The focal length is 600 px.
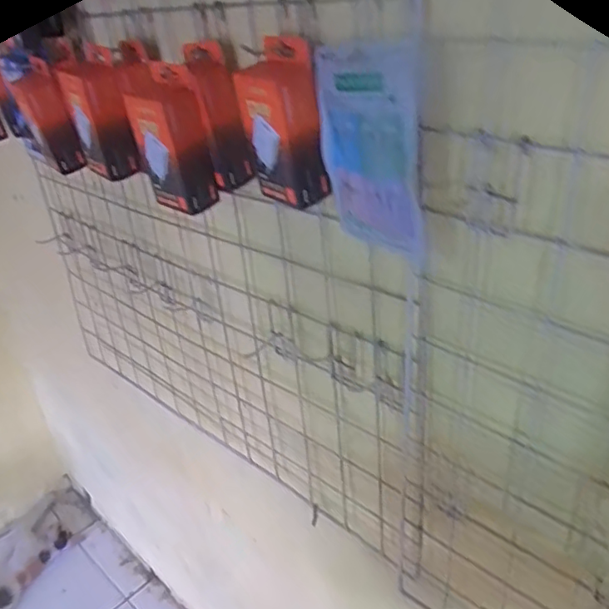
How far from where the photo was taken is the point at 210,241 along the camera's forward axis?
67.4 cm

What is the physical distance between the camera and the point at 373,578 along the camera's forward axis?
1.155 metres

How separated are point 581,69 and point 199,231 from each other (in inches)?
17.79

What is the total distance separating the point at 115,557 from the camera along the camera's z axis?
1643 millimetres

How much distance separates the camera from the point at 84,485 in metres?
1.695

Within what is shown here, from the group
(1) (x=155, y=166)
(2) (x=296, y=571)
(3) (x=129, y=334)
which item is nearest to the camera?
(1) (x=155, y=166)

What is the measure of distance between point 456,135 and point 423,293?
0.445 ft

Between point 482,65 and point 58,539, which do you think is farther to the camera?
point 58,539

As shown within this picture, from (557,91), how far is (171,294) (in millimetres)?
551

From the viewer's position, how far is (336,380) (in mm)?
613

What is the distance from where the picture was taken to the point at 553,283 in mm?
399

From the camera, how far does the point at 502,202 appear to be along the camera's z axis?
1.266 feet

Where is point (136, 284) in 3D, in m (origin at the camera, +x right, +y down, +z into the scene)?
(-0.233, -0.027, 0.832)

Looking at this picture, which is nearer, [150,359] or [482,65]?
[482,65]

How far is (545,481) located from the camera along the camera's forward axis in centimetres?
48.3

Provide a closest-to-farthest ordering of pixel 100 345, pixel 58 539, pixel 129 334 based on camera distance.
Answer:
pixel 129 334
pixel 100 345
pixel 58 539

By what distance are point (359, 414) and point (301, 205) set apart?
0.254m

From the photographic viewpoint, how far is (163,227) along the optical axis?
2.439ft

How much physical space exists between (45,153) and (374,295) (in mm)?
529

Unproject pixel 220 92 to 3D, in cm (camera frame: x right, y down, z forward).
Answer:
(-7.2, -18.4, 51.8)

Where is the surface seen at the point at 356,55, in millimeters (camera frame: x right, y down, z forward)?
(35, -169, 406)
